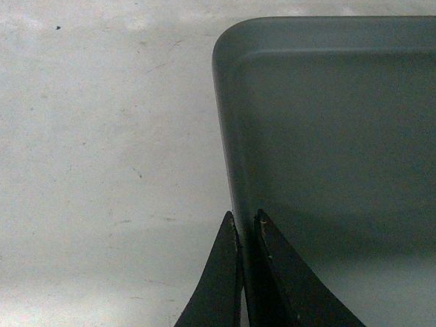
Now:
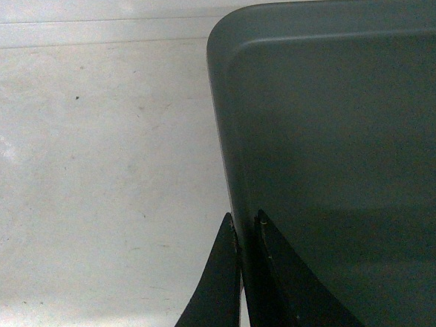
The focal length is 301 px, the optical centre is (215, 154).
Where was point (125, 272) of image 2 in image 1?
[108, 255]
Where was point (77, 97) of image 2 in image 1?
[58, 27]
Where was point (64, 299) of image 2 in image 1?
[6, 294]
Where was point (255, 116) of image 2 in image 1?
moved
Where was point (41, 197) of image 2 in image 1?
out of view
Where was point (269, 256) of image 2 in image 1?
on the gripper
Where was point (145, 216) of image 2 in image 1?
[141, 176]
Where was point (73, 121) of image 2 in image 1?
[50, 54]
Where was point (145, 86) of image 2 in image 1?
[148, 20]
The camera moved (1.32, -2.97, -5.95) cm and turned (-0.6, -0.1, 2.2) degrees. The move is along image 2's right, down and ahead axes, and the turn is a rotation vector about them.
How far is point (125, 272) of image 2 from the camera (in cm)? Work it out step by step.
Match in image 1: (108, 255)
Lens distortion: small
Without the rotation = (108, 255) rotated by (0.6, 0.1, -2.2) degrees = (113, 255)
Parallax in y = 255 - 272 = -17 px
Pixels from centre = 255 - 154 = 101 px
Depth = (focal length * move down - pixels from centre * move ahead) / parallax = (301 * (-2.97) - 101 * (-5.95)) / (-17) = (-893.97 - (-600.95)) / (-17) = -293.02 / (-17) = 17.2 cm
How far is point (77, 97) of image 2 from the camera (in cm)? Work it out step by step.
Match in image 1: (58, 27)
Lens distortion: small
Without the rotation = (58, 27) rotated by (0.6, 0.1, -2.2) degrees = (53, 30)
Parallax in y = 30 - 97 = -67 px
Pixels from centre = 30 - 154 = -124 px
Depth = (focal length * move down - pixels from centre * move ahead) / parallax = (301 * (-2.97) - (-124) * (-5.95)) / (-67) = (-893.97 - 737.8) / (-67) = -1631.77 / (-67) = 24.4 cm
